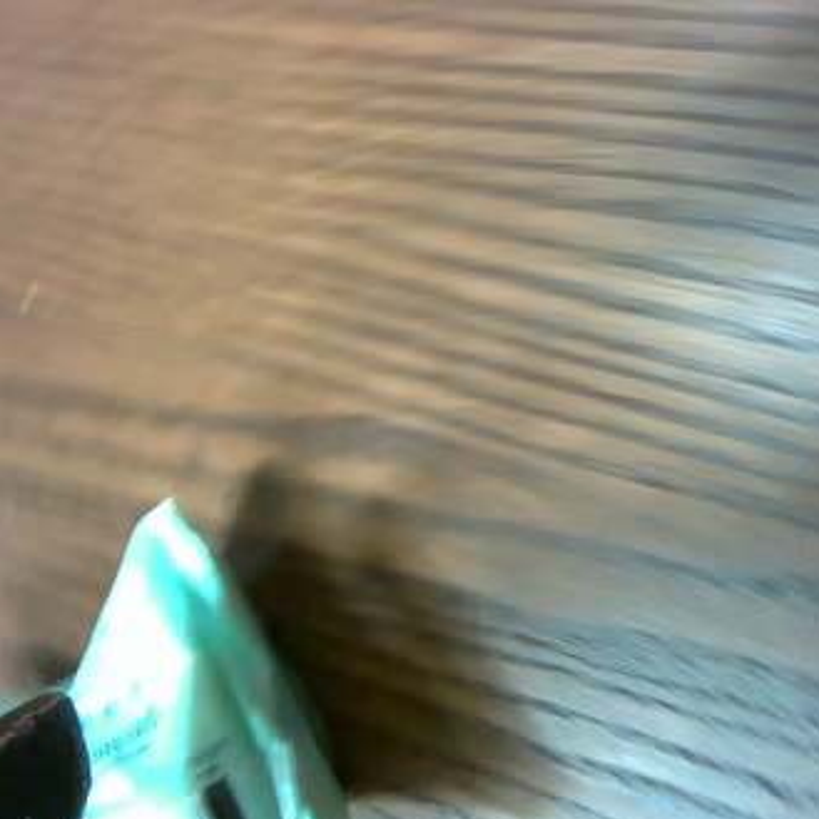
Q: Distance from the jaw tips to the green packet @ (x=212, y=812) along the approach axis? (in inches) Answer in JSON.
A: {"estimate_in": 0.4}
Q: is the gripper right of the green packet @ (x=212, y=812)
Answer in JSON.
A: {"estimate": true}
